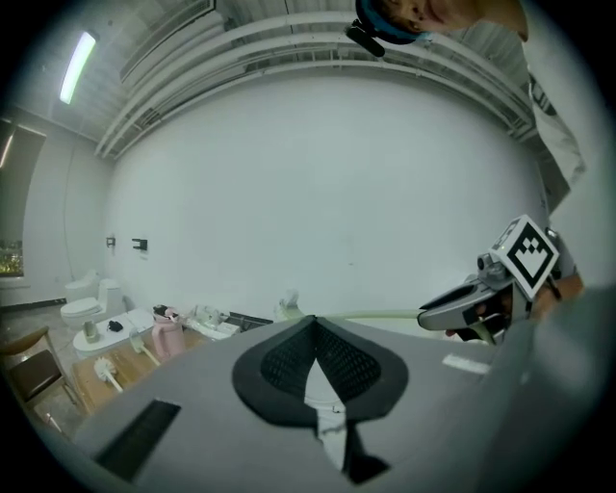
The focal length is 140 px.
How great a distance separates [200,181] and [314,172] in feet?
2.655

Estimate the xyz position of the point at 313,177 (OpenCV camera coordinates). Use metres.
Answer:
(0.019, -0.369, 0.743)

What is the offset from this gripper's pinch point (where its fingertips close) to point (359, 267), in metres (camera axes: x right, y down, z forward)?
(0.241, 0.054, 0.593)

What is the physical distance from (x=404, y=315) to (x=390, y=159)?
2.785 ft

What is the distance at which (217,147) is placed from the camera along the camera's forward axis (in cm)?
84.1

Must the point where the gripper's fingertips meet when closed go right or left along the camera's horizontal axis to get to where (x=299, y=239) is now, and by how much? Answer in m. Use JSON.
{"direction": "left", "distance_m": 0.059}

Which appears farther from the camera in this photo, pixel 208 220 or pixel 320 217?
pixel 208 220

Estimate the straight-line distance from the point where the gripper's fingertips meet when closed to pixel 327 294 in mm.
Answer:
642

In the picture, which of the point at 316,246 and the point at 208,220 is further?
the point at 208,220

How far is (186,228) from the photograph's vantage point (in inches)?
33.29

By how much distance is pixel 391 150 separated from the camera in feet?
2.274

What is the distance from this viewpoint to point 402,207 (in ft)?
2.238

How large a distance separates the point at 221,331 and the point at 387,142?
4.508 ft

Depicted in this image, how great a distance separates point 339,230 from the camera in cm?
72.0

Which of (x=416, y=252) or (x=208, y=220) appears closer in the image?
(x=416, y=252)

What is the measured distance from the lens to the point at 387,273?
684mm

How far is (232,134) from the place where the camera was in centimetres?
82.9

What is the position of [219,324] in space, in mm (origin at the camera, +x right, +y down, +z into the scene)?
(-483, 422, 656)

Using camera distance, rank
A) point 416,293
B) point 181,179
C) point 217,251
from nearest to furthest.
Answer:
point 416,293, point 217,251, point 181,179

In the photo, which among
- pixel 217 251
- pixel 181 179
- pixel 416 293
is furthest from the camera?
pixel 181 179

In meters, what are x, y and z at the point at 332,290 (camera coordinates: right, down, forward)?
(0.116, 0.226, 0.714)

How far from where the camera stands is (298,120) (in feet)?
2.518

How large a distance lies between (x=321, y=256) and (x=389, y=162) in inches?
25.72

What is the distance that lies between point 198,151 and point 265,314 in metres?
1.300

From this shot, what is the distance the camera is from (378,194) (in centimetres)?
69.9

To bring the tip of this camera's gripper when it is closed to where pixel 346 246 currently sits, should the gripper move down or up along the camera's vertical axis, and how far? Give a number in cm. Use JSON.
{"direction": "up", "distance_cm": 5.2}

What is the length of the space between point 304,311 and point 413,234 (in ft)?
2.313
